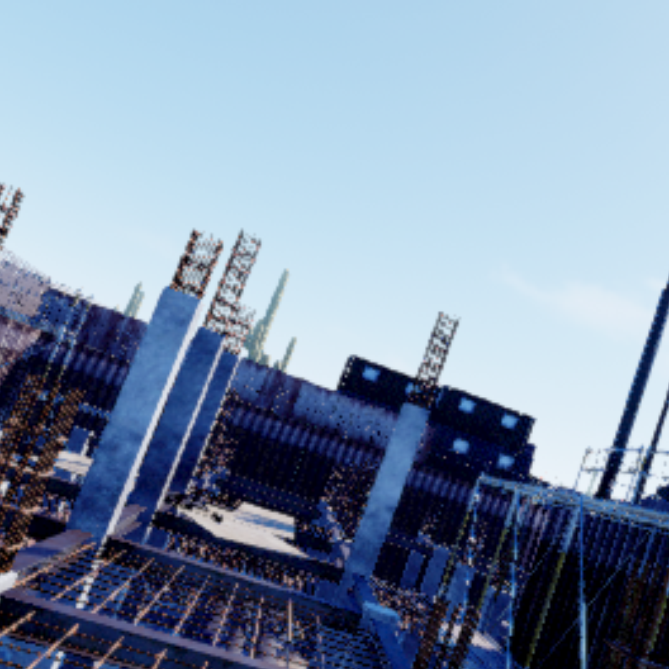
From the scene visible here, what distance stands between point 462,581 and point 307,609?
15967 millimetres

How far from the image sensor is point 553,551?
726 inches

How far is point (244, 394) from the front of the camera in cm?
4621

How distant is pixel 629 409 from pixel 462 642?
11430 mm

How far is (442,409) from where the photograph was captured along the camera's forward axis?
5149 cm

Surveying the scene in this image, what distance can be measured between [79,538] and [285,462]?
1199 inches

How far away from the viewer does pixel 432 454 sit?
48.6m

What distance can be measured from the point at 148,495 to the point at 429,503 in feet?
87.9

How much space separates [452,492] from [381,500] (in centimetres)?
2557

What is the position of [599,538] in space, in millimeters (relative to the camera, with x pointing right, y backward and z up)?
(5619, -16068, -4373)

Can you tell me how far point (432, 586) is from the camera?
3338 centimetres

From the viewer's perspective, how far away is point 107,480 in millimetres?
13973

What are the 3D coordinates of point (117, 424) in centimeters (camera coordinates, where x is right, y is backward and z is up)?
(-332, -1409, -157)

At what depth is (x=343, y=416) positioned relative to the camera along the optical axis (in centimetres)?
4623

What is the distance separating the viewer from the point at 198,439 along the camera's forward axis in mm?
23972

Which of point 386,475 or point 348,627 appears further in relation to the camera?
point 386,475

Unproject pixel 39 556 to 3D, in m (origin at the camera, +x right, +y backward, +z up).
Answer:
(-3.64, -11.26, -2.94)

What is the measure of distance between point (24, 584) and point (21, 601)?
1.34m

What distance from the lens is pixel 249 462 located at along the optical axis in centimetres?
4336
